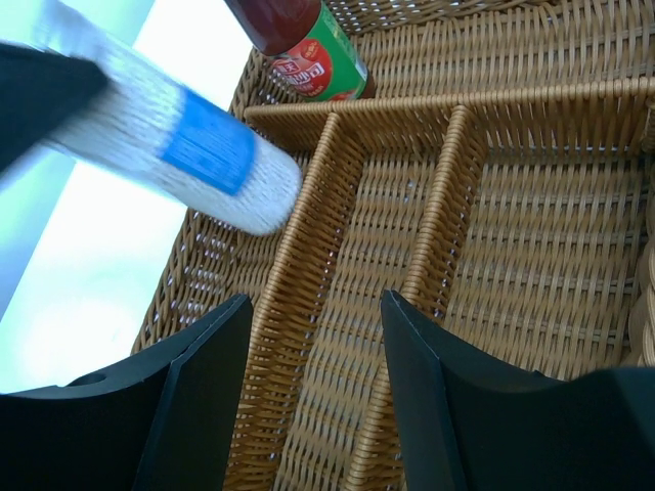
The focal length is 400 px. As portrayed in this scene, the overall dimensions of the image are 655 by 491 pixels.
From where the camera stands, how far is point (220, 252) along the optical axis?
322 mm

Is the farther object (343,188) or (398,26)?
(398,26)

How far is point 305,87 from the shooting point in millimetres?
284

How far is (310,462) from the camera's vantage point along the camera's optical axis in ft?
0.81

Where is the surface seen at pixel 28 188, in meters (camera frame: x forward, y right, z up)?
(0.617, -0.467, 0.094)

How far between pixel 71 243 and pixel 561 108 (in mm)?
567

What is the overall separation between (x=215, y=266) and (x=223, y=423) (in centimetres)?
22.0

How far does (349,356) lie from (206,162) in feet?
0.48

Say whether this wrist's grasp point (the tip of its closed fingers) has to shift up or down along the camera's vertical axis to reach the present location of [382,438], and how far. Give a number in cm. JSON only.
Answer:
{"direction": "down", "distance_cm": 6.8}

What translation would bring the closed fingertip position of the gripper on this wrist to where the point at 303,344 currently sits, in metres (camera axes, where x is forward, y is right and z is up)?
(0.119, -0.012, -0.044)

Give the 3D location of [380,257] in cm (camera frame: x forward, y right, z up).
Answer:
(26.8, 3.4, -0.5)

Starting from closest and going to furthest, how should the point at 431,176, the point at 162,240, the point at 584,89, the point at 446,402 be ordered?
the point at 446,402, the point at 584,89, the point at 431,176, the point at 162,240

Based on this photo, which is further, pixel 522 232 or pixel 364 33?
pixel 364 33

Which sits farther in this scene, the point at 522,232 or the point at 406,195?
the point at 406,195

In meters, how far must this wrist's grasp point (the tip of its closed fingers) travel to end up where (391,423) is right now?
0.08

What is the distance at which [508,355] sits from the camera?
209 millimetres

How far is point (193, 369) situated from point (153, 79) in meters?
0.15

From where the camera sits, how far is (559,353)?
19.6 centimetres

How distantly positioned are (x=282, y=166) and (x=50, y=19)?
129mm

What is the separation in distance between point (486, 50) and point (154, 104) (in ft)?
0.73

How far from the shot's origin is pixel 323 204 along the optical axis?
265 mm

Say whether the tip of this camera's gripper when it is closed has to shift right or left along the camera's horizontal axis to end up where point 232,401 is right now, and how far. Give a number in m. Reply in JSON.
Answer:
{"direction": "left", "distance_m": 0.024}

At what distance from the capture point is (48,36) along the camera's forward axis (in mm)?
158

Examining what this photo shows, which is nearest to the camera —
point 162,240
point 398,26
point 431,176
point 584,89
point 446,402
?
point 446,402

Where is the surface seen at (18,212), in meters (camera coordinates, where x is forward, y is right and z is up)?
(0.613, -0.478, 0.057)

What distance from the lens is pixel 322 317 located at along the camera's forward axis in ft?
0.90

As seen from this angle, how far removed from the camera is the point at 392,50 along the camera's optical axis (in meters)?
0.32
